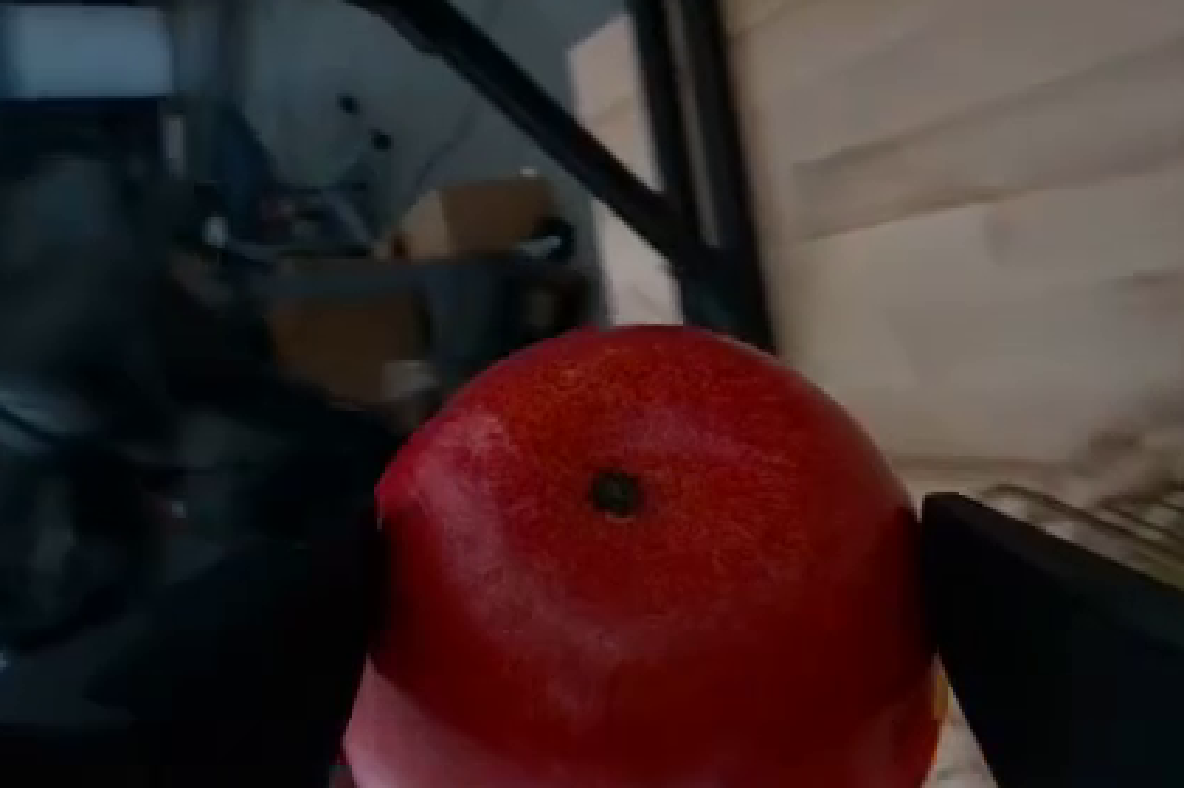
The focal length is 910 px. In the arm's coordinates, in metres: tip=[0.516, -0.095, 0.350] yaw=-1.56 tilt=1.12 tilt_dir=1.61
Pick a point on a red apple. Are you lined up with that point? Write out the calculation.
Red apple: at (648, 713)
Going straight down, the gripper lands at: (666, 539)
Offset right in the image ≈ 0.020 m
Offset up in the image ≈ -0.004 m
Image right, in the arm's axes = (cos(yaw), sin(yaw)) = (cos(-1.56), sin(-1.56)) = (0.011, -1.000)
Image up, in the arm's axes = (-sin(yaw), cos(yaw)) = (1.000, 0.011)
Move = offset right × image right + offset up × image up = 0.020 × (0.011, -1.000) + (-0.004) × (1.000, 0.011) = (-0.004, -0.020) m
Target = tip + move = (0.516, -0.095) + (-0.004, -0.020) = (0.512, -0.115) m
Length of the move = √((-0.004)² + (-0.020)²) = 0.02040 m
Lined up (within 0.02 m)? 0.02040 ≥ 0.02, so no
